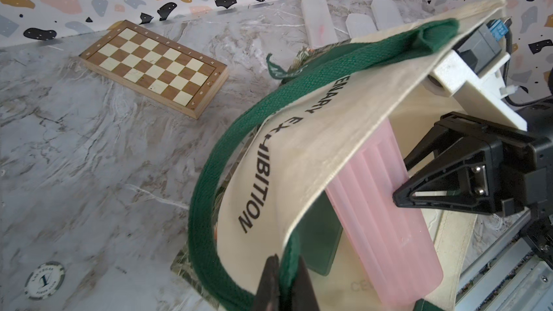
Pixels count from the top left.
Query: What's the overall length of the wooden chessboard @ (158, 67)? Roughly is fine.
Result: 24 cm.
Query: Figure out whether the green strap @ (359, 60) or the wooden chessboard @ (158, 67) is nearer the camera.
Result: The green strap.
